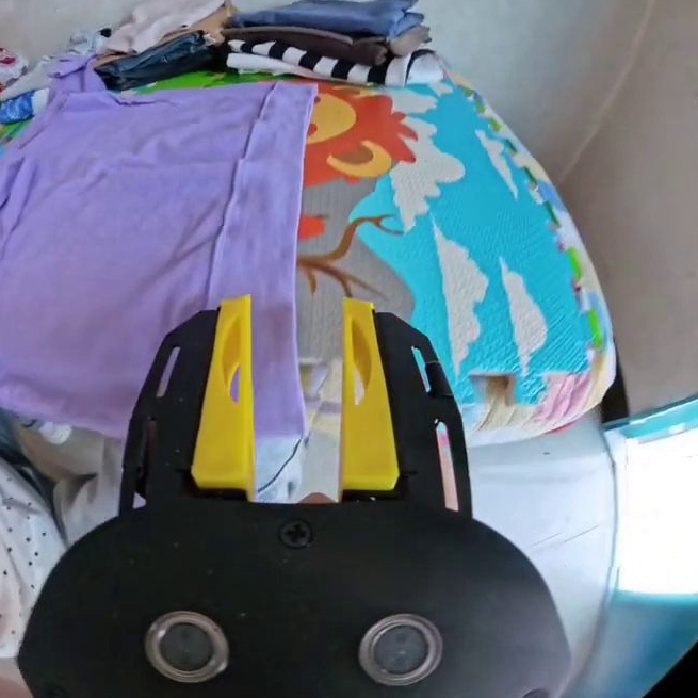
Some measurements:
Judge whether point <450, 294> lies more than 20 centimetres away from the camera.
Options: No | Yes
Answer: Yes
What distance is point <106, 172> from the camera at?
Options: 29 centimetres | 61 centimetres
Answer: 29 centimetres
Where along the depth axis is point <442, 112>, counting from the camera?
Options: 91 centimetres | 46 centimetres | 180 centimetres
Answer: 46 centimetres
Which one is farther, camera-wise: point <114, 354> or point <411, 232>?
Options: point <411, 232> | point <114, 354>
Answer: point <411, 232>
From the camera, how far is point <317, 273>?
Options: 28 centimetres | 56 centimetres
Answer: 28 centimetres
